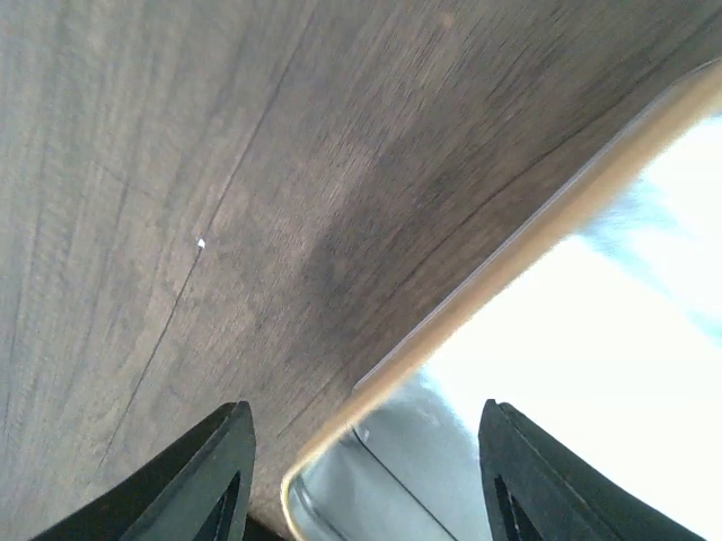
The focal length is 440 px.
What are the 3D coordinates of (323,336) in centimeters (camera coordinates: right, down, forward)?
(-1.5, 2.8, 18.6)

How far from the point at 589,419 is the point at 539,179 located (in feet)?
0.27

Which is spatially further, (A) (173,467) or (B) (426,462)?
(B) (426,462)

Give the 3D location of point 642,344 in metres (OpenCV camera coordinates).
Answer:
(0.087, 0.023, 0.134)

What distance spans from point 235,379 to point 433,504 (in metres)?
0.11

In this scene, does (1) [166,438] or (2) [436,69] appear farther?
(1) [166,438]

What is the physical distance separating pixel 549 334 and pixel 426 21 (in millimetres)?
107

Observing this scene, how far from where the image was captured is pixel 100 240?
0.23 meters

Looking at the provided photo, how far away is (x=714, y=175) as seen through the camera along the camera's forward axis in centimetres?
11.5

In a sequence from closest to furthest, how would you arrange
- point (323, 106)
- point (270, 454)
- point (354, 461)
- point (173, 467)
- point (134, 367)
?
point (173, 467)
point (323, 106)
point (354, 461)
point (270, 454)
point (134, 367)

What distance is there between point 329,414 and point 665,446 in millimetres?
125

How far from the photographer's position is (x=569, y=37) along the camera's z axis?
0.12m

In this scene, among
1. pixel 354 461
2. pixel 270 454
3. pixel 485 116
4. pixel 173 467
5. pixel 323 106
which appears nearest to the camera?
pixel 173 467

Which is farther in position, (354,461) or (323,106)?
(354,461)

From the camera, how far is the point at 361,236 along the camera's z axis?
16.5cm

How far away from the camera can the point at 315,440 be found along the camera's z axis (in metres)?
0.20

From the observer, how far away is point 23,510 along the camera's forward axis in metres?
0.36

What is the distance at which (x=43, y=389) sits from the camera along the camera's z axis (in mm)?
293

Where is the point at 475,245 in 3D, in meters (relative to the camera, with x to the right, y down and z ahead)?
(0.039, -0.009, 0.149)

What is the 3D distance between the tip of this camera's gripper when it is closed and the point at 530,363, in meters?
0.08

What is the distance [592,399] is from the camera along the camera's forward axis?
0.14 metres

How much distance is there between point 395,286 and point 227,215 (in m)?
0.08

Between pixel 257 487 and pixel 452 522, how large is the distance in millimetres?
105

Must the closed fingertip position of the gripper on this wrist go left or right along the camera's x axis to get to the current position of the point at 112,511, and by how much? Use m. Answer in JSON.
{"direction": "left", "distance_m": 0.033}

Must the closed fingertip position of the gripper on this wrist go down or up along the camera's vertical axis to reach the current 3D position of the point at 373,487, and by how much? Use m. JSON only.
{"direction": "down", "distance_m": 0.054}

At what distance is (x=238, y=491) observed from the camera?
0.294ft

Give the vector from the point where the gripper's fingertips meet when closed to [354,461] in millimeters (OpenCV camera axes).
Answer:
(-3, 44, 84)
